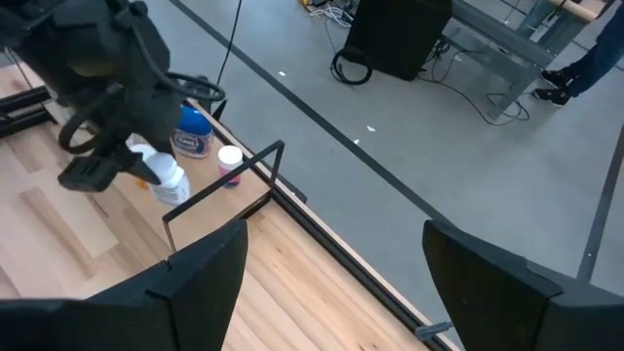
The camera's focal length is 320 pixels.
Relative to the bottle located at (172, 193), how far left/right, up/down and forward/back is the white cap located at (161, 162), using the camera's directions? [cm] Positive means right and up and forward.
[-0.6, +4.4, -2.1]

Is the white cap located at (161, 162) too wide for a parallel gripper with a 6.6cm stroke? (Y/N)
N

